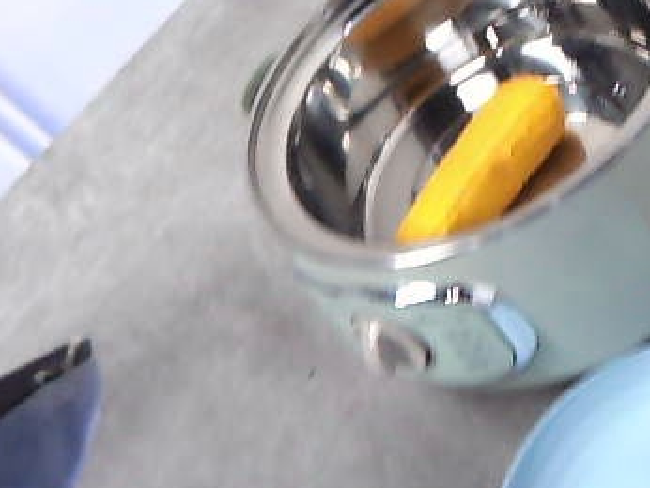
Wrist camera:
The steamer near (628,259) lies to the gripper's right.
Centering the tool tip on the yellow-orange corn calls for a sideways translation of 47 mm to the right.
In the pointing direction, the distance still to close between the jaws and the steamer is 212 mm.
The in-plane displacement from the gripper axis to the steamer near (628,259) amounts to 99 mm to the right and 83 mm down.
